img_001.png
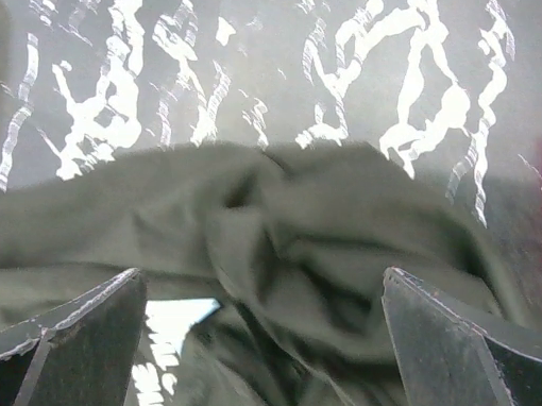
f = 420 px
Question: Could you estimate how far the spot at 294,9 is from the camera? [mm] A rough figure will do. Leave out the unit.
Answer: 282

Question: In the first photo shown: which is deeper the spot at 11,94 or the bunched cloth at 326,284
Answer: spot at 11,94

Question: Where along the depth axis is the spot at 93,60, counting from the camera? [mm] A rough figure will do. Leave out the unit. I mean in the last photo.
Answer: 312

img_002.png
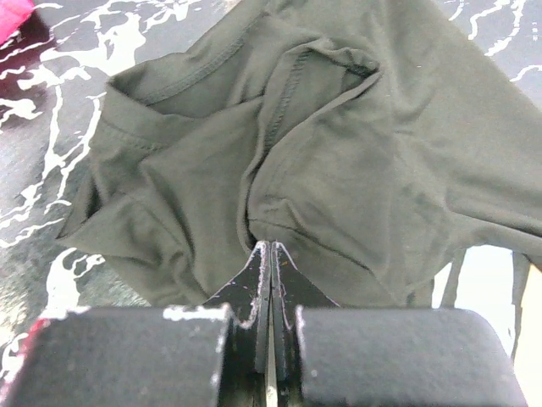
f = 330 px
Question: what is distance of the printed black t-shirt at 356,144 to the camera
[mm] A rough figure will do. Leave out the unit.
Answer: 191

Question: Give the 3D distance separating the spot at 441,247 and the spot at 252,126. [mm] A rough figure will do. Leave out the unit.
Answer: 127

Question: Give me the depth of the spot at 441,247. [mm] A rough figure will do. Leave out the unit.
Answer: 190

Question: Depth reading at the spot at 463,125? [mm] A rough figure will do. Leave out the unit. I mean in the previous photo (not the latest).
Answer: 245

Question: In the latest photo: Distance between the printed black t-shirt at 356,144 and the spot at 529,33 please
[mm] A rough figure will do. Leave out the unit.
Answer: 180

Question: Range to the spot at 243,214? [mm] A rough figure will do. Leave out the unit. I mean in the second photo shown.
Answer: 173

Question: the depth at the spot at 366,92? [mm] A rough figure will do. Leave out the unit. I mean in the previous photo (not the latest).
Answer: 261

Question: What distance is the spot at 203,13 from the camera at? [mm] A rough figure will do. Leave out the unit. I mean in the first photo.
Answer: 298

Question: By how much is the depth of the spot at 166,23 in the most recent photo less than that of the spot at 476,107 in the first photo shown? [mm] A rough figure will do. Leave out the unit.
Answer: 43

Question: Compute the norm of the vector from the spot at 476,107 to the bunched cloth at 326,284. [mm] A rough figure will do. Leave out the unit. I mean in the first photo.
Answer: 135

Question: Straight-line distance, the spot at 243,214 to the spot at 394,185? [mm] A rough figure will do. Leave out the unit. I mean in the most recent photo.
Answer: 91

